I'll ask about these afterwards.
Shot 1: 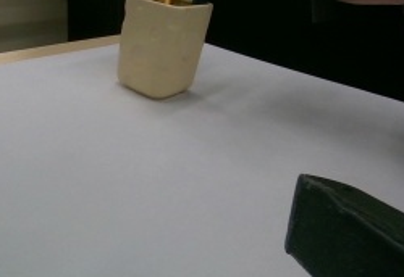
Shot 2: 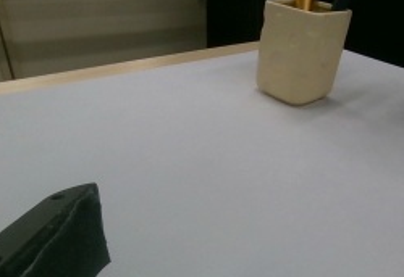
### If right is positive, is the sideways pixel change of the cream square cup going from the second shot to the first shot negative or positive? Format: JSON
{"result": "negative"}

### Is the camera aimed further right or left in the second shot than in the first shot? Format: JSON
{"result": "left"}

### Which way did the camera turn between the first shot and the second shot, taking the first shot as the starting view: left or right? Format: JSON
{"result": "left"}

